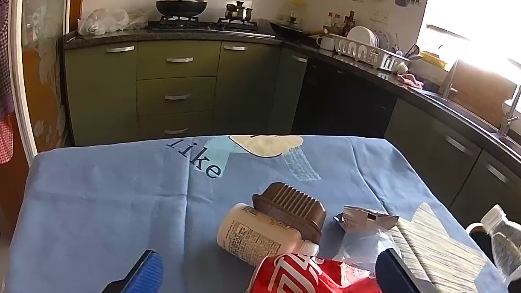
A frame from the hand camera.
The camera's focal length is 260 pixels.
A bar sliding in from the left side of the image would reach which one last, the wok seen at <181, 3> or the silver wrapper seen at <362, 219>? the silver wrapper
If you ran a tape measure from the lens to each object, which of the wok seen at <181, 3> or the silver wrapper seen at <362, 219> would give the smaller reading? the silver wrapper
